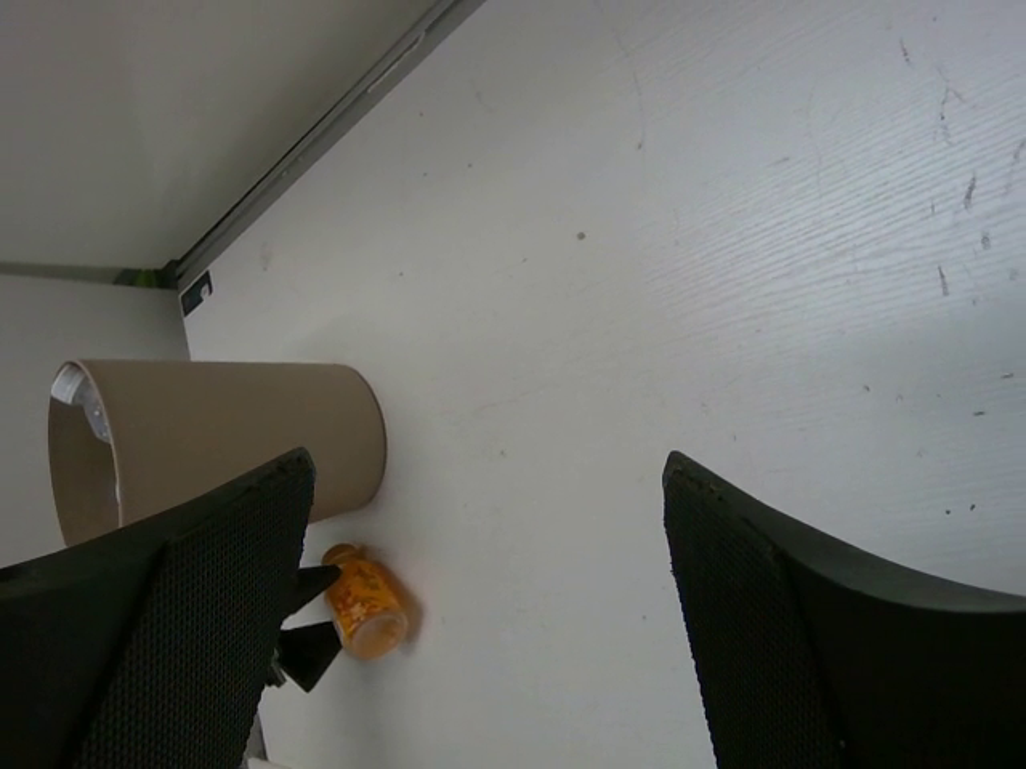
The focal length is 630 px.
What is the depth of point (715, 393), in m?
0.401
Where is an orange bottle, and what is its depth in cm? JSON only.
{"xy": [372, 624], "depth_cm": 57.5}
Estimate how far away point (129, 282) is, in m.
0.959
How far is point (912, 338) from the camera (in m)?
0.328
